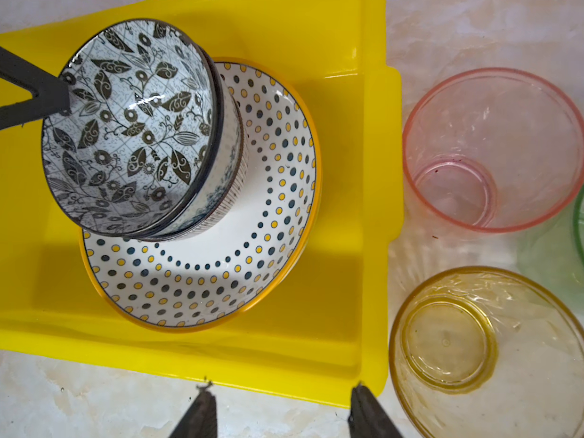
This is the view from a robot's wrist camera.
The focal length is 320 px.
If the amber tumbler near <496, 371> were dragged vertically to the bottom of the photo, would the bottom-right quarter contain it? Answer: Yes
In a horizontally flipped print of this photo, which half, left or right, should you tell a friend to check for the amber tumbler near <496, 371>? Answer: Left
